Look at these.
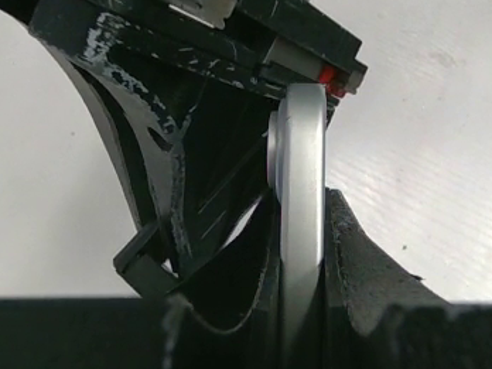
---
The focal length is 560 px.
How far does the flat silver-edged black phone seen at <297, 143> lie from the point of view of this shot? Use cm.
10
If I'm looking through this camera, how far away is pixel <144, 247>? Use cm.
18
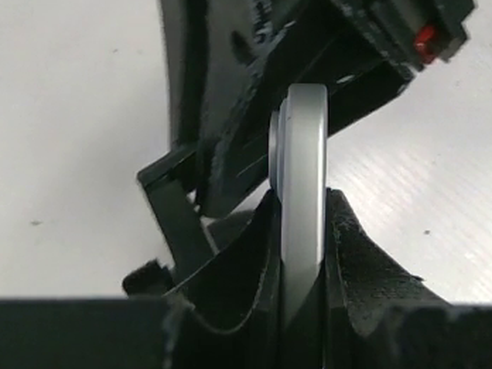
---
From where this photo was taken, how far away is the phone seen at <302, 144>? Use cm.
10
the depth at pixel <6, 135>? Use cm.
40
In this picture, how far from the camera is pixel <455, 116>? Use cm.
37
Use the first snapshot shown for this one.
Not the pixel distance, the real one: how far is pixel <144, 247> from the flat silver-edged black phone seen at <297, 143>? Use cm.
10
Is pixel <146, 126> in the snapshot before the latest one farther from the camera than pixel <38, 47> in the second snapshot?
No.
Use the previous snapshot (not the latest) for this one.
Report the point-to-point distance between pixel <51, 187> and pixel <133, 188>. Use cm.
24
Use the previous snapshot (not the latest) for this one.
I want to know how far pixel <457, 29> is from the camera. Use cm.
39
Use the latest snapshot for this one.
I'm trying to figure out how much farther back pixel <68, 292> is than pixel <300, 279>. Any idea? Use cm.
29
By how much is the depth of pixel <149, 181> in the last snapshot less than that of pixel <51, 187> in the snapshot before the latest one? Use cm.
25
